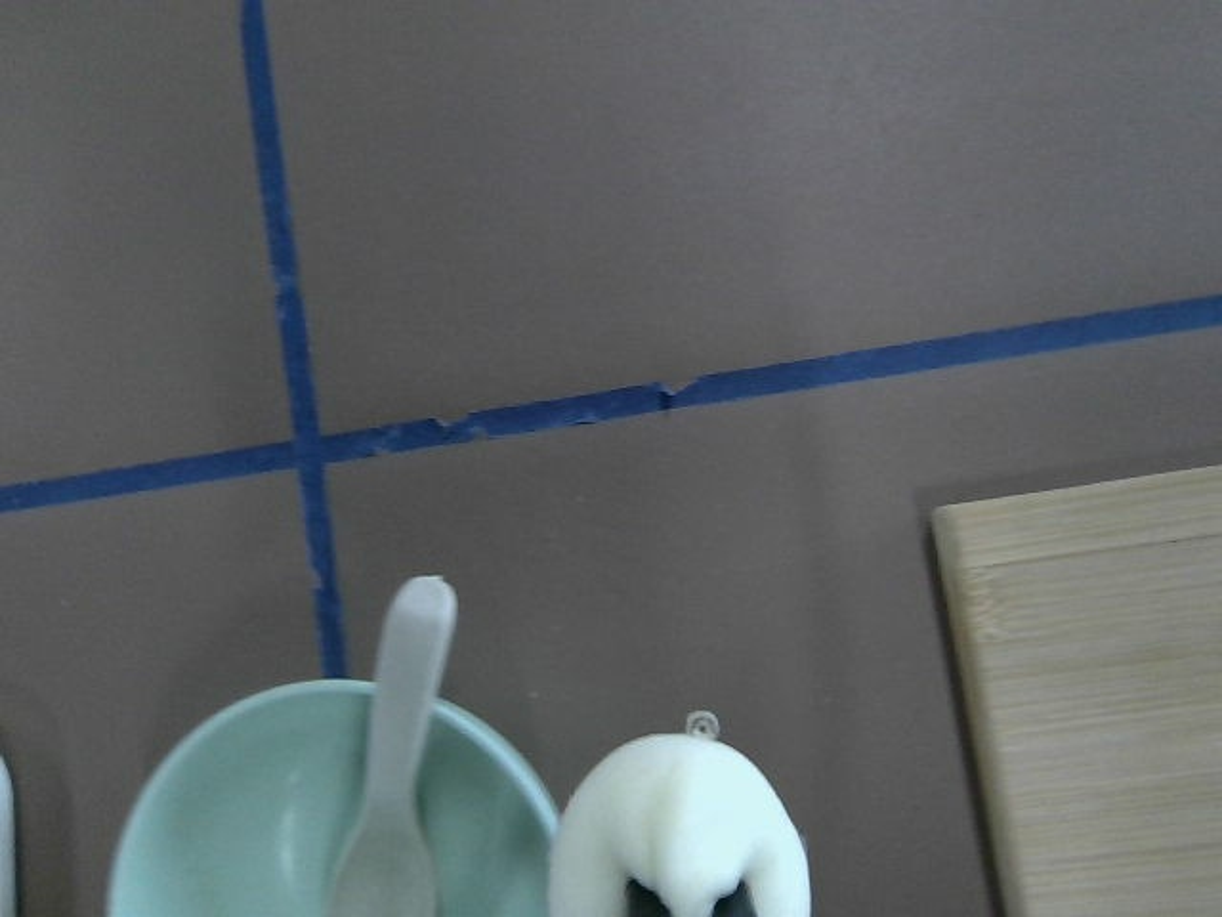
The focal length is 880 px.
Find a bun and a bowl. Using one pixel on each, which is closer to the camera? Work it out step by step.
Bun: pixel (676, 822), depth ≈ 20.8 cm
Bowl: pixel (212, 822), depth ≈ 26.8 cm
Depths: 20.8 < 26.8
Answer: bun
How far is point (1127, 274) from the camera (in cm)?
28.7
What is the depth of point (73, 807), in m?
0.32
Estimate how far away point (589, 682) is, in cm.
29.9
